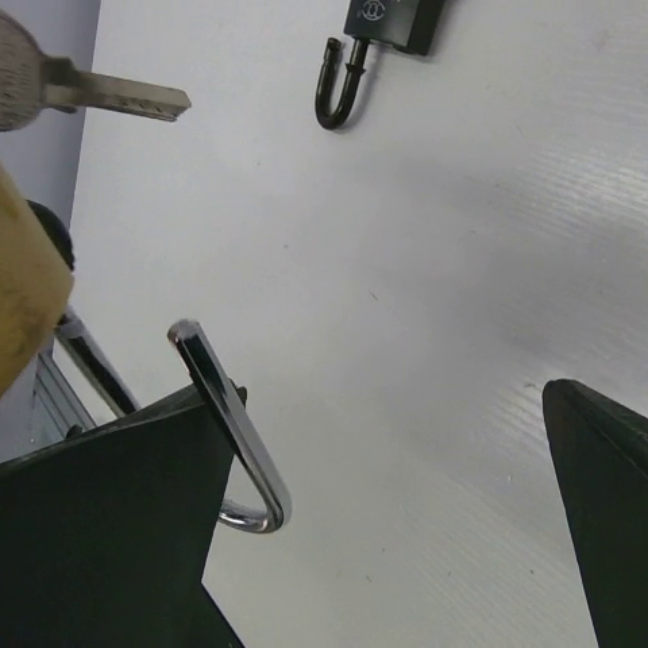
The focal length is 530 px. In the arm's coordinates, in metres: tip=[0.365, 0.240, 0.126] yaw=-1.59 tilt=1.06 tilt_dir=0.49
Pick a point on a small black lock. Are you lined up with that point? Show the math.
Small black lock: pixel (398, 23)
Where the gripper would land if lowered straight down: (561, 362)
Gap right in the image ~ -0.076 m
Gap up in the image ~ 0.169 m
Image right, in the arm's axes = (cos(yaw), sin(yaw)) = (cos(-1.59), sin(-1.59)) = (-0.019, -1.000)
Image up, in the arm's axes = (-sin(yaw), cos(yaw)) = (1.000, -0.019)
Move = gap right * image right + gap up * image up = -0.076 * (-0.019, -1.000) + 0.169 * (1.000, -0.019) = (0.170, 0.073) m
New position = tip + move = (0.365, 0.240) + (0.170, 0.073) = (0.535, 0.313) m
Length of the move = sqrt(0.170**2 + 0.073**2) = 0.185 m
Lined up (within 0.02 m)? 0.185 >= 0.02, so no
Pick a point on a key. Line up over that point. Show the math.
Key: pixel (23, 81)
Where the gripper would land if lowered straight down: (561, 362)
Gap right in the image ~ -0.013 m
Gap up in the image ~ 0.061 m
Image right, in the arm's axes = (cos(yaw), sin(yaw)) = (cos(-1.59), sin(-1.59)) = (-0.019, -1.000)
Image up, in the arm's axes = (-sin(yaw), cos(yaw)) = (1.000, -0.019)
Move = gap right * image right + gap up * image up = -0.013 * (-0.019, -1.000) + 0.061 * (1.000, -0.019) = (0.061, 0.012) m
New position = tip + move = (0.365, 0.240) + (0.061, 0.012) = (0.426, 0.252) m
Length of the move = sqrt(0.061**2 + 0.012**2) = 0.062 m
Lined up to begin with (within 0.02 m)? 0.062 >= 0.02, so no
